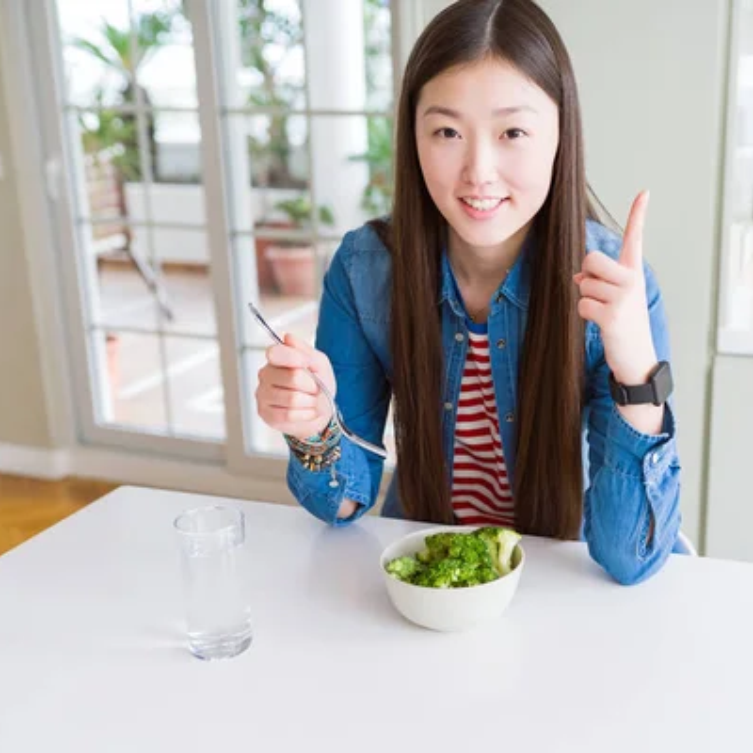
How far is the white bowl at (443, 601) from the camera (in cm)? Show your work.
Endpoints: (380, 562), (524, 561)
Actual size ~ 13.8 cm
Size in pixels = sqrt((524 - 380)**2 + (562 - 561)**2) = 144 px
Focal length ~ 1020 px
Depth = focal length * actual size / size in pixels = 1020 * 13.8 / 144 = 97.8 cm
